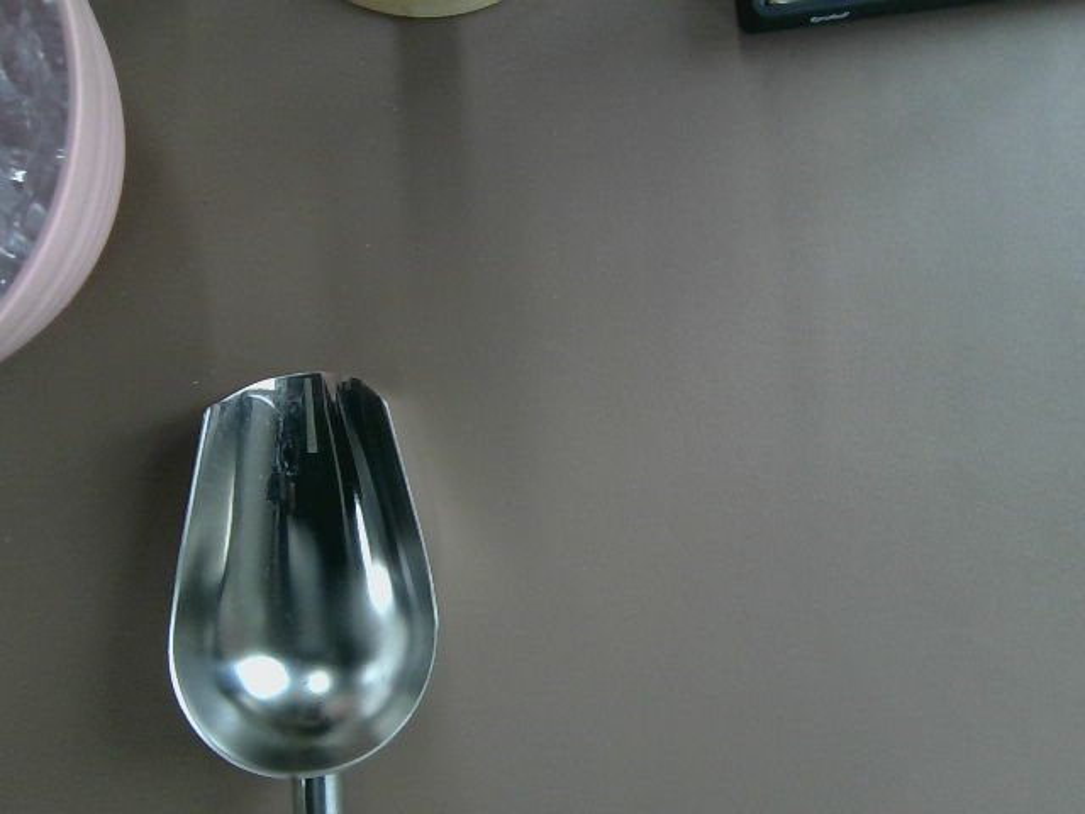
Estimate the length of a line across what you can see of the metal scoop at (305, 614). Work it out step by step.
Physical size: about 15.0 cm
Endpoints: (285, 777), (335, 377)
Size in pixels = sqrt((335 - 285)^2 + (777 - 377)^2) = 403 px
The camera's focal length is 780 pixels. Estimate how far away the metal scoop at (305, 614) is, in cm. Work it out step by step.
Depth = focal length * physical size / size in pixels = 780 * 15.0 / 403 = 29.0 cm
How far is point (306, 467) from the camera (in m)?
0.310
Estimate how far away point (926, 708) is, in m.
0.340
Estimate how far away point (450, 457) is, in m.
0.326
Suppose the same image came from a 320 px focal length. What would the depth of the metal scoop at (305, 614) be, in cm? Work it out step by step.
Depth = focal length * physical size / size in pixels = 320 * 15.0 / 403 = 11.9 cm
